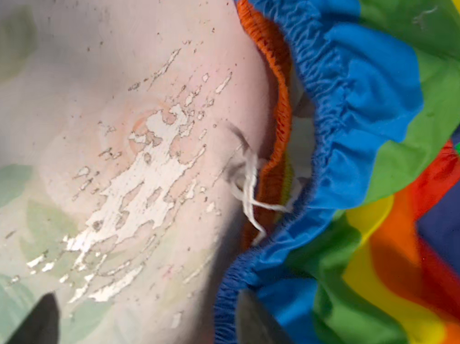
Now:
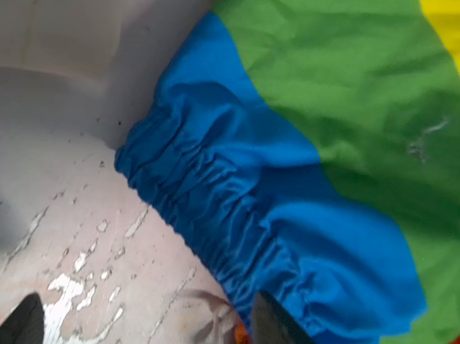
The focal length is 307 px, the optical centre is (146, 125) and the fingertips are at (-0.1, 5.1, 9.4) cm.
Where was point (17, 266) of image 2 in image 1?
[157, 85]
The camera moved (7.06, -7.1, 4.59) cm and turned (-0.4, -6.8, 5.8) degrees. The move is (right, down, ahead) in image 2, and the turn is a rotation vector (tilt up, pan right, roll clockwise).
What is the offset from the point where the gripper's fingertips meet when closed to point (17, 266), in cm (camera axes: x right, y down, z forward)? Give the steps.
In image 1: (157, 85)
Lens distortion: small
Without the rotation = (157, 85) rotated by (0.4, 6.8, -5.8) degrees = (189, 80)
Shift in y = 80 - 266 = -186 px
Pixels from centre = 80 - 125 = -45 px
Depth = (focal length * move down - pixels from centre * move ahead) / shift = (307 * (-7.1) - (-45) * 4.59) / (-186) = (-2179.7 - (-206.55)) / (-186) = -1973.15 / (-186) = 10.6 cm
Right of the camera: about -4.4 cm
Down from the camera: about 4.5 cm
Offset = (right, down, depth) - fingertips = (-4.4, 4.5, 10.6) - (-0.1, 5.1, 9.4) = (-4.3, -0.6, 1.2) cm
Between the fingers? maybe
